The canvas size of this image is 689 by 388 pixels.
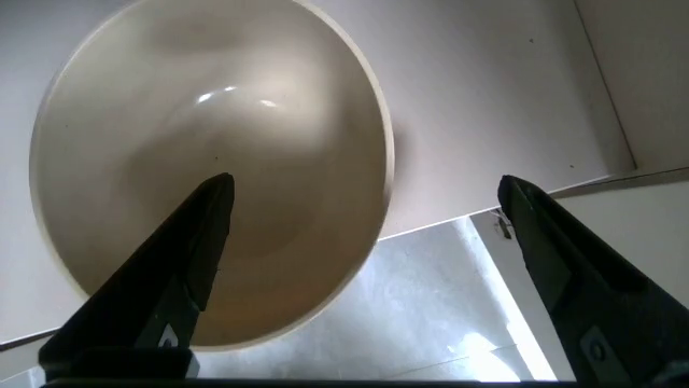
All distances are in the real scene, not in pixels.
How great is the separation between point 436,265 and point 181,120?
0.532m

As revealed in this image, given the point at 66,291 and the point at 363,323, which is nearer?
the point at 66,291

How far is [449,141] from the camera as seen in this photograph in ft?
0.663

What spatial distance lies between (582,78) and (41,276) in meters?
0.349

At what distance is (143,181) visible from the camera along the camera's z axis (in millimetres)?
181

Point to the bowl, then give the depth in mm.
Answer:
[215,161], 187 mm

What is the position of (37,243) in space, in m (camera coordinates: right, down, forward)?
(-0.192, 0.032, 0.219)

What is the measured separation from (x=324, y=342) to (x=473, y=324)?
0.260 metres

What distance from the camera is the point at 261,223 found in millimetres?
190

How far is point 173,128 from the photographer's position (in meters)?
0.180

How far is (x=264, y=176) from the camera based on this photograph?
0.634ft

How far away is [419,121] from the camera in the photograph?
203 millimetres

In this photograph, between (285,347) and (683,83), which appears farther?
(285,347)

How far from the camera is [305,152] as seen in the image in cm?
19.1

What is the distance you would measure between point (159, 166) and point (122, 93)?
0.039m

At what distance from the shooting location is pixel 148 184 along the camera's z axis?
0.182 meters

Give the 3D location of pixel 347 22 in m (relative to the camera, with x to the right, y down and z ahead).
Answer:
(0.003, -0.100, 0.205)

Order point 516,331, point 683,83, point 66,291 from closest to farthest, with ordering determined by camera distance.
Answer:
point 683,83 < point 66,291 < point 516,331
